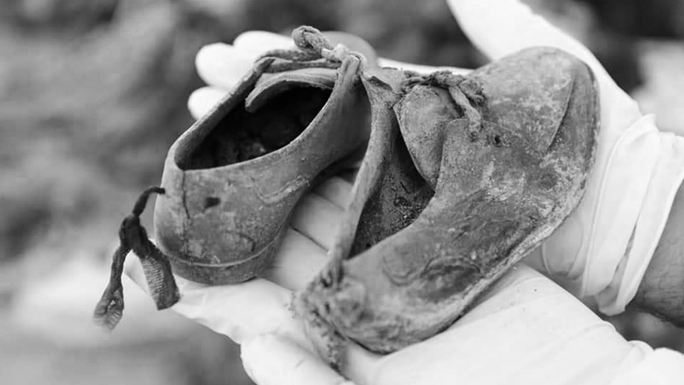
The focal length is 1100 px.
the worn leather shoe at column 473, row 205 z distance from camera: 38.1cm
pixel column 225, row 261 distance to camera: 39.0cm
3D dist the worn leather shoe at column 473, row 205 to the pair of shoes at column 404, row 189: 3.2cm
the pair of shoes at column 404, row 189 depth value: 40.3cm
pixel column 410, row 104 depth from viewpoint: 39.7cm
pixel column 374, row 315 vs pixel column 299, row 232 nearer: Pixel column 374, row 315
